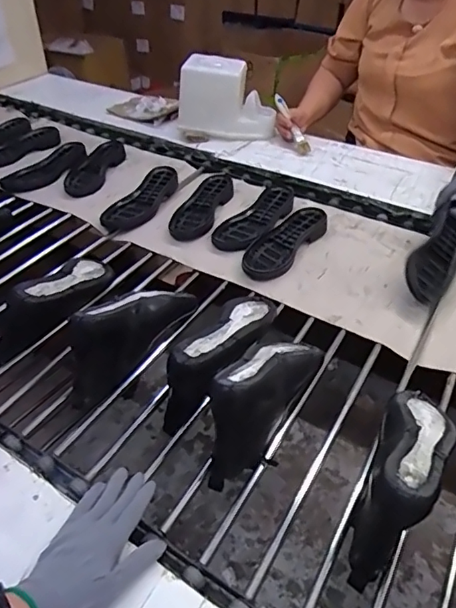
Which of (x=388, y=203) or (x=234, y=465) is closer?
(x=234, y=465)

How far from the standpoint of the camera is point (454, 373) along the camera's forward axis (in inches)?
29.88

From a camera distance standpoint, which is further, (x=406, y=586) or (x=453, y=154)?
(x=453, y=154)

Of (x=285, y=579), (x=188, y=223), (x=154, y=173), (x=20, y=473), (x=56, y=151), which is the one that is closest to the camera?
(x=20, y=473)

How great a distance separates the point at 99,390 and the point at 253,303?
0.269 meters

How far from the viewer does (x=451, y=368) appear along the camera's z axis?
76.9cm

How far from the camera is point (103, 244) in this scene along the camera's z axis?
39.96 inches

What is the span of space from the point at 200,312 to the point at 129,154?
613mm

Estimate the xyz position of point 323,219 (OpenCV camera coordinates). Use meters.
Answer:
(0.190, -0.171, 1.008)

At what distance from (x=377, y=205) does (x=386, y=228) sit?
7.1cm

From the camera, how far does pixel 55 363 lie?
29.98 inches

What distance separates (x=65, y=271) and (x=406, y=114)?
92.9cm

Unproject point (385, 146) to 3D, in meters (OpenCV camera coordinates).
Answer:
(0.410, -0.413, 1.307)

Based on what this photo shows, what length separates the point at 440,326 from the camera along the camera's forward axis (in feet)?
2.751

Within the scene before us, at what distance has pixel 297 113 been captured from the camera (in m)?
1.315

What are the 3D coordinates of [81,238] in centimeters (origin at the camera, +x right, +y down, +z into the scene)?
(-30.4, -13.7, 104.1)

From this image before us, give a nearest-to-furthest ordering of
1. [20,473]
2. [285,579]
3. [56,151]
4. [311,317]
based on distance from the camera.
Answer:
1. [20,473]
2. [285,579]
3. [311,317]
4. [56,151]

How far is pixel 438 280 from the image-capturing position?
0.899m

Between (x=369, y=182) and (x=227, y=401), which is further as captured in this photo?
(x=369, y=182)

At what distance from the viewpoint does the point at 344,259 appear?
3.154ft

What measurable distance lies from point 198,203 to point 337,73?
0.658 m

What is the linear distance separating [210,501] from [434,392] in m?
0.365

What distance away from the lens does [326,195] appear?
112.3 centimetres
